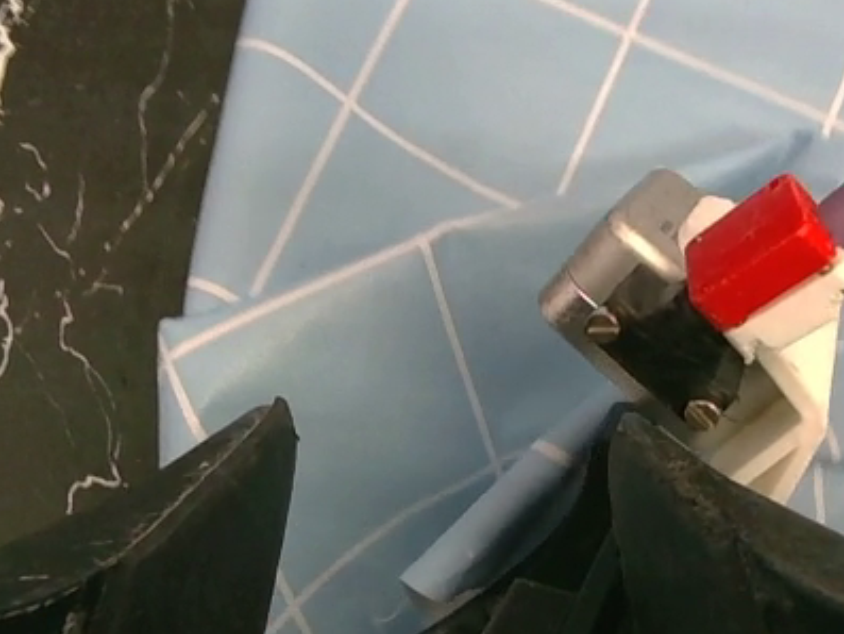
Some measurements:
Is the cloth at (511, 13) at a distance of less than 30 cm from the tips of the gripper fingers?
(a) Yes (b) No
(a) Yes

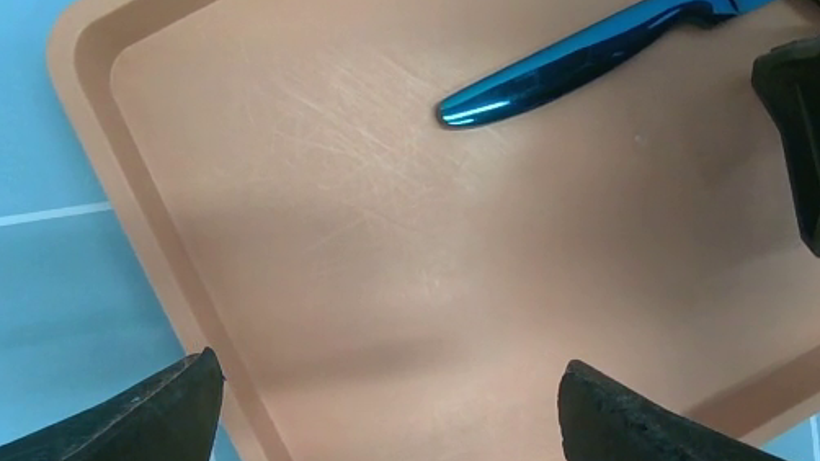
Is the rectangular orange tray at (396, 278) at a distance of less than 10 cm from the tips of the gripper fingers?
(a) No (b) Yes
(b) Yes

